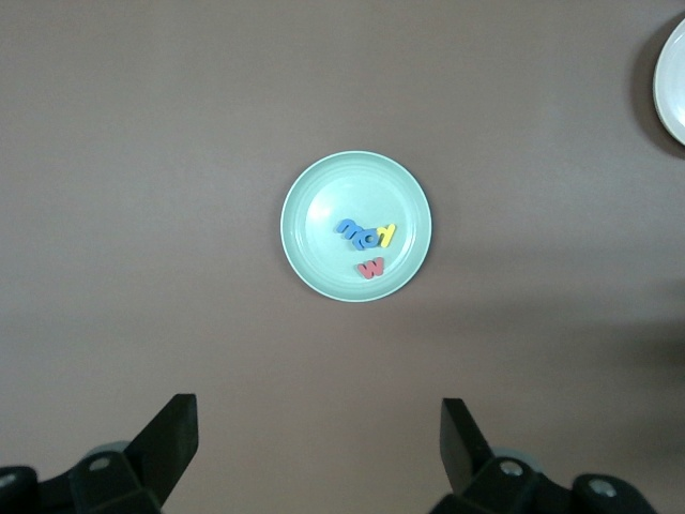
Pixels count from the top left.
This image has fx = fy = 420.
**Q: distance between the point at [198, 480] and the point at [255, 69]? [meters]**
around 0.599 meters

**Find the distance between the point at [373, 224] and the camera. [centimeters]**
around 57.0 centimeters

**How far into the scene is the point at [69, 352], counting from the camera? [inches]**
around 23.7 inches

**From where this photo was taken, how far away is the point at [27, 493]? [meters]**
around 0.096 meters

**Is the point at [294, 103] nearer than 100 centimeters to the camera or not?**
yes

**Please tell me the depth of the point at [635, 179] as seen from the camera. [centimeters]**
around 56.1 centimeters

